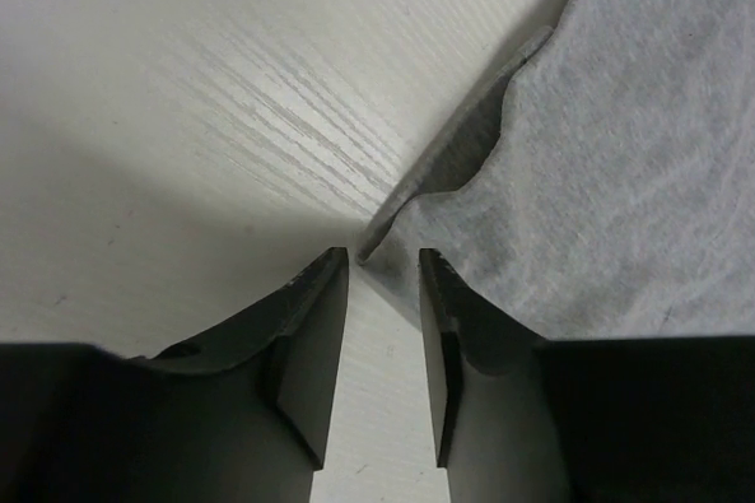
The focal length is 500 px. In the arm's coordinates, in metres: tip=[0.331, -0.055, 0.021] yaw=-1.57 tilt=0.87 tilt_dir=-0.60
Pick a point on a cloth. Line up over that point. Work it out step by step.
Cloth: at (638, 198)
Going straight down, the gripper lands at: (361, 250)
Error right in the image ≈ 0.149 m
Error up in the image ≈ 0.001 m
Image right, in the arm's axes = (cos(yaw), sin(yaw)) = (cos(-1.57), sin(-1.57)) = (0.001, -1.000)
Image up, in the arm's axes = (-sin(yaw), cos(yaw)) = (1.000, 0.001)
Move = error right * image right + error up * image up = 0.149 * (0.001, -1.000) + 0.001 * (1.000, 0.001) = (0.001, -0.149) m
New position = tip + move = (0.331, -0.055) + (0.001, -0.149) = (0.332, -0.204) m
Distance to move = sqrt(0.001^2 + (-0.149)^2) = 0.149 m
Lined up already (within 0.02 m)? 0.149 >= 0.02, so no
